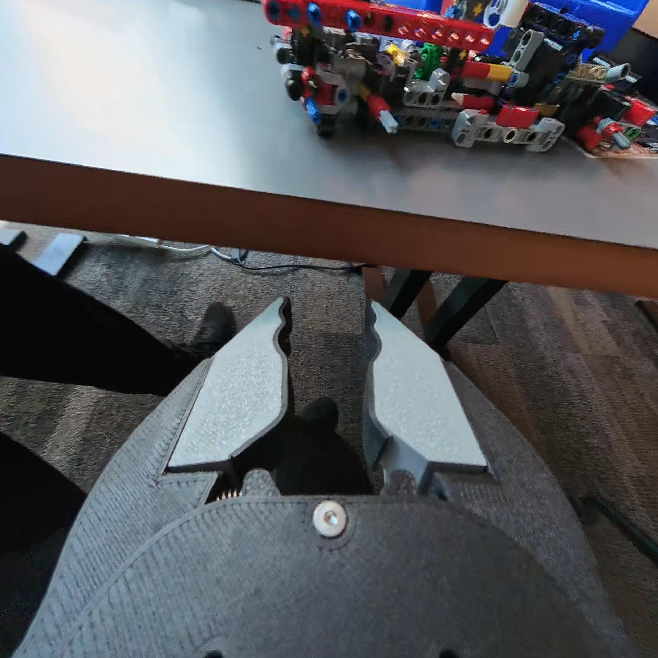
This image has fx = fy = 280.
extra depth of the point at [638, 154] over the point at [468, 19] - 60 mm
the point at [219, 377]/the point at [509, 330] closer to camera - the point at [219, 377]
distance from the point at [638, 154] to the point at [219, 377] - 320 mm
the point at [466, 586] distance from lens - 42 mm
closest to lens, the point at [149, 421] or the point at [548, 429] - the point at [149, 421]
